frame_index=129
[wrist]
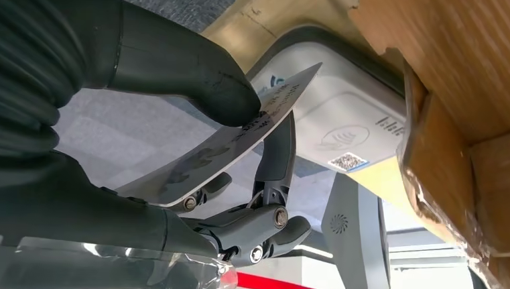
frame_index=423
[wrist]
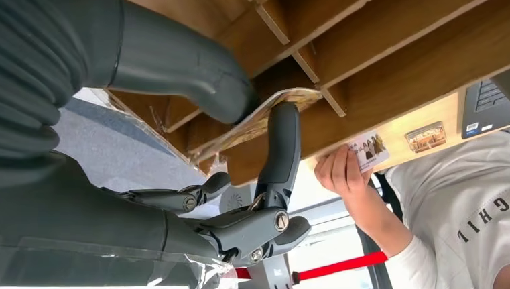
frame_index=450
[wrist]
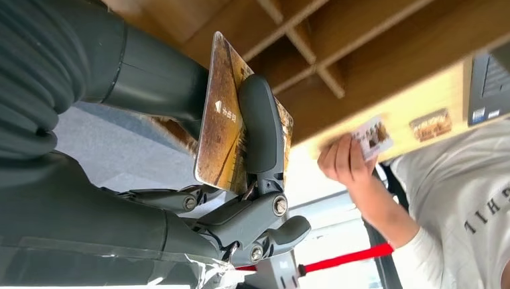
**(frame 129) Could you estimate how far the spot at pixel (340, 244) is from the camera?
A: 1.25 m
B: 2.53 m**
A

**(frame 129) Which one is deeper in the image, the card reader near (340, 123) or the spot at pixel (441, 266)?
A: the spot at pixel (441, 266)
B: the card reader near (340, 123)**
A

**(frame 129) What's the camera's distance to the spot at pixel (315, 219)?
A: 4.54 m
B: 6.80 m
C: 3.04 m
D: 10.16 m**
C

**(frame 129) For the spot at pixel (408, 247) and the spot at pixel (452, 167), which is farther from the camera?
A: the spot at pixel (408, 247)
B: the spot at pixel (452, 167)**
A

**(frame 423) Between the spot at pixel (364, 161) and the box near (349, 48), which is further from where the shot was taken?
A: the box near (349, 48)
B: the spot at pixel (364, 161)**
B

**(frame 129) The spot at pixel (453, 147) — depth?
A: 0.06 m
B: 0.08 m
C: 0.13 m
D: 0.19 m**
C

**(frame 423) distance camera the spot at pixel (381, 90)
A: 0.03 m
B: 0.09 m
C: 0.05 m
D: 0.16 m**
D

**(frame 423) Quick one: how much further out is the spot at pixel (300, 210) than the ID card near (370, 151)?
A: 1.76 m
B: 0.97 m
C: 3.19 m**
C

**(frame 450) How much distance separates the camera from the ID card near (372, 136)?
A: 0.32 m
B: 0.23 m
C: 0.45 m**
C

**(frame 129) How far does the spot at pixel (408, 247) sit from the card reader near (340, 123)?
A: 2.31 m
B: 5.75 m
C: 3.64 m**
C

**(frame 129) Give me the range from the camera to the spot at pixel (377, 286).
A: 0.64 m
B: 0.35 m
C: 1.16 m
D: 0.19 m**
C

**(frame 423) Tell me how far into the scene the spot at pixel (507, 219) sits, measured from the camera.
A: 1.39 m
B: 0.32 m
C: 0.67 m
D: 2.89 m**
C

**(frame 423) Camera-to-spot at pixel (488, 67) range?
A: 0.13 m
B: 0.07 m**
A

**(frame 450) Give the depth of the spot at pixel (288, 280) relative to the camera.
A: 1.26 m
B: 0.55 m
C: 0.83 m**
A

